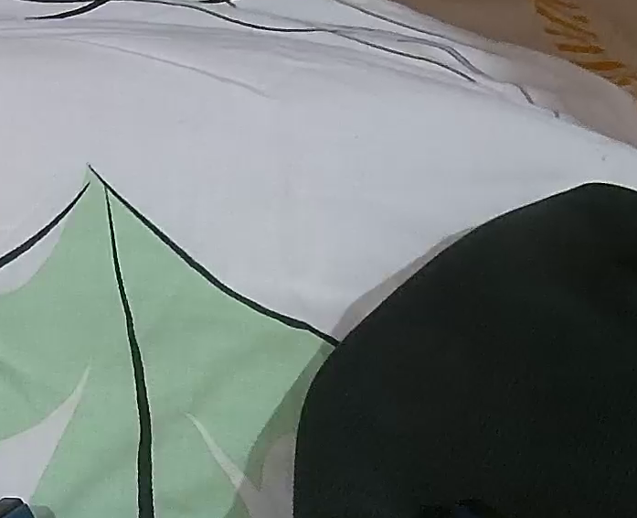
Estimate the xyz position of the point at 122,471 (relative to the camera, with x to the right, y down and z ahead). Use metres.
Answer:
(-0.038, 0.041, 0.125)

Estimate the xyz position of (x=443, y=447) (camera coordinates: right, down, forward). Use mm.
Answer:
(27, 39, 139)

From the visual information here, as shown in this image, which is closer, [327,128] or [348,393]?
[348,393]

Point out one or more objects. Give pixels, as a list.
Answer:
- garment (552, 404)

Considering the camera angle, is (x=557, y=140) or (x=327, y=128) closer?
(x=327, y=128)

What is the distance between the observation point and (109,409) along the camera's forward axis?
0.451ft

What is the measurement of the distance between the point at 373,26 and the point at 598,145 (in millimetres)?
161

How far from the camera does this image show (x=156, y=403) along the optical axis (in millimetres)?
143

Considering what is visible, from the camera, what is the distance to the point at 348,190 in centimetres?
22.0

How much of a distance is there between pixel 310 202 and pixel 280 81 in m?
0.043

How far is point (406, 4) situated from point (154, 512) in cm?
46.0

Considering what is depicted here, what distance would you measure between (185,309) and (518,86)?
0.290 metres

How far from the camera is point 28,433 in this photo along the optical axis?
125 millimetres

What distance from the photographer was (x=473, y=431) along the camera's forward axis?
144mm

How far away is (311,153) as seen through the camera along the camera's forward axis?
21.6cm

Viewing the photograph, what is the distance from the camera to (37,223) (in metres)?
0.171

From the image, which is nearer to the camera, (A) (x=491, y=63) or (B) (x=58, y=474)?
(B) (x=58, y=474)

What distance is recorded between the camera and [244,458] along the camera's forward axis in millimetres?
138
